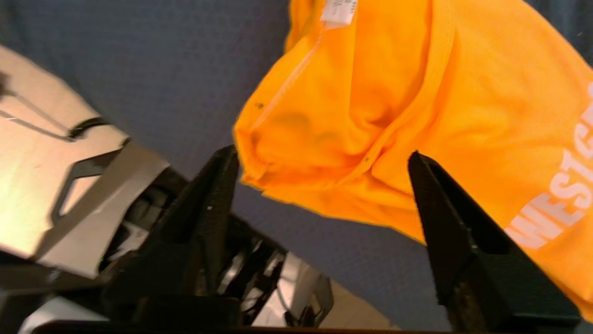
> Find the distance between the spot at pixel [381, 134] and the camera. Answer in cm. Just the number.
17.3
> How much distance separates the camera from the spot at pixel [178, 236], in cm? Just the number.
8.0
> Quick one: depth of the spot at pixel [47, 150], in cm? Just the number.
87.4
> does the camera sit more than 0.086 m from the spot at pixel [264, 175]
Yes.
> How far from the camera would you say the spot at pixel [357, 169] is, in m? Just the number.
0.179
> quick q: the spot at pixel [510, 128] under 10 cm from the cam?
No.
